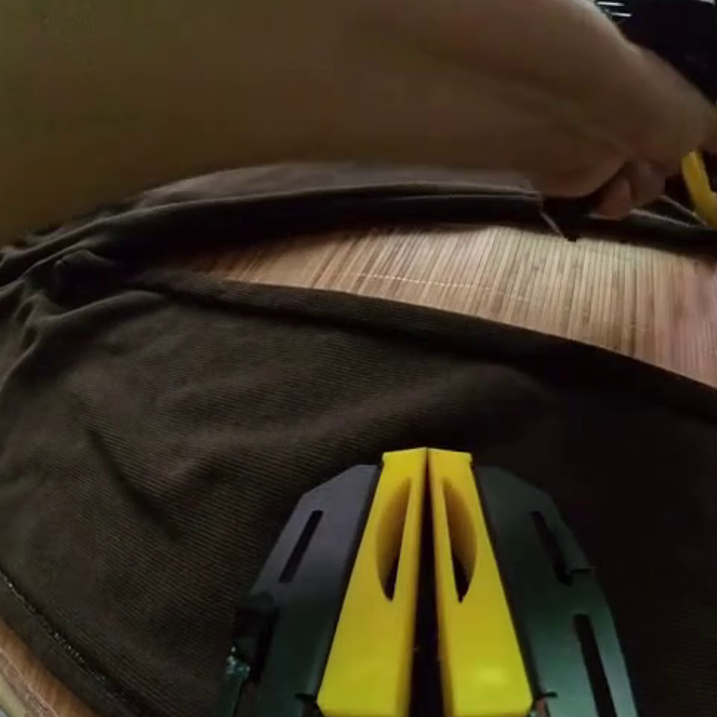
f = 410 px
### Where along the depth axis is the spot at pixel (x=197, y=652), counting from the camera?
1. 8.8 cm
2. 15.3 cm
2

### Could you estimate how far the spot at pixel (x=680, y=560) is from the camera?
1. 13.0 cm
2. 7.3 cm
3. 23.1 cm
1

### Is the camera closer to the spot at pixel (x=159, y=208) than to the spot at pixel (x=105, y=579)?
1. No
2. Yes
1

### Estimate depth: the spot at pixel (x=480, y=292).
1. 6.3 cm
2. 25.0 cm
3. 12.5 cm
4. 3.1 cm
2

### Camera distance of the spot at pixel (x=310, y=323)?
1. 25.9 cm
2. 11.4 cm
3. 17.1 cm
1

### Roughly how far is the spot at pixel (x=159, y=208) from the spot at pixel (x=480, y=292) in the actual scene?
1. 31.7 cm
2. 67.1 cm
1

